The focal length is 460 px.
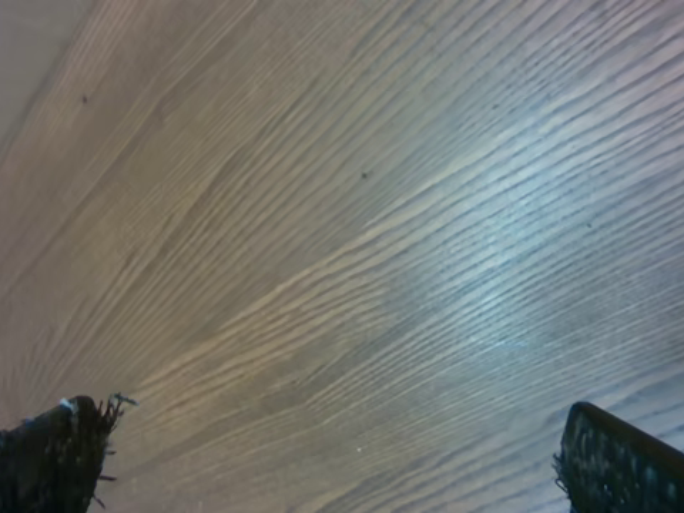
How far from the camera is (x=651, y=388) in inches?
10.01

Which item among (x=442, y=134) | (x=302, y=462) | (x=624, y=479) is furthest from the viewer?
(x=302, y=462)

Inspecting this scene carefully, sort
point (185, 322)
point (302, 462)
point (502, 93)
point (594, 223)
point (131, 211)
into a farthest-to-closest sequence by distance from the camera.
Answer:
1. point (131, 211)
2. point (185, 322)
3. point (302, 462)
4. point (502, 93)
5. point (594, 223)

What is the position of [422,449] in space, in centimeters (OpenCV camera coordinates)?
(5.6, 13.5, 32.4)

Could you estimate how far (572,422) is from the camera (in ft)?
0.305

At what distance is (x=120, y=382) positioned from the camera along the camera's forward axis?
1.618ft

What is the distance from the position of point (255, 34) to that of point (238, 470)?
37.8 cm

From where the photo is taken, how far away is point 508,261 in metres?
0.289

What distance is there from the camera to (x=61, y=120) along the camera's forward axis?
0.524 metres

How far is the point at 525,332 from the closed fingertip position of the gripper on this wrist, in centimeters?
22.3

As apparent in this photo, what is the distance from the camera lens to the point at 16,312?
0.597 meters

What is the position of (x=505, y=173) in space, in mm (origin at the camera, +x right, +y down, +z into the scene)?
(101, -52, 287)

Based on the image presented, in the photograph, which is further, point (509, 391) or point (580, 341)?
point (509, 391)

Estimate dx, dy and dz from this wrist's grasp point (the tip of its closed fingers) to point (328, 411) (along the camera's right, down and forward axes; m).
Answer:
(-0.010, 0.087, 0.267)

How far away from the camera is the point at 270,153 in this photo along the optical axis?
377 millimetres

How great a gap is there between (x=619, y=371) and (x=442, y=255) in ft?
0.399

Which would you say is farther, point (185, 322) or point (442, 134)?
point (185, 322)

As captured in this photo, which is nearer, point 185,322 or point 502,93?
point 502,93

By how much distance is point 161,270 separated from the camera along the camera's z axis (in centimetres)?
45.1

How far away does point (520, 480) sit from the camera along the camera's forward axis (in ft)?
0.958

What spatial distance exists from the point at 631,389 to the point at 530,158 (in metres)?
0.144

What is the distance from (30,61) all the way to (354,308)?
1.559 feet

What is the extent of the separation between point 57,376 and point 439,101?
0.540 m

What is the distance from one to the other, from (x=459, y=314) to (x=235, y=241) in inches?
7.92

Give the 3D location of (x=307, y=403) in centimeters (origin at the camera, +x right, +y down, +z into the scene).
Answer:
(-2.8, 11.8, 37.2)

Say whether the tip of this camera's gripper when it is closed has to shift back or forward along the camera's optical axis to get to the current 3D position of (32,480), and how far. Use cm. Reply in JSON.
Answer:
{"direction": "back", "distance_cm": 2.6}

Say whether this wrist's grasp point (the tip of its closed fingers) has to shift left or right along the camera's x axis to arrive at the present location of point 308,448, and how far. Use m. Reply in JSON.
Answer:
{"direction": "left", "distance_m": 0.027}
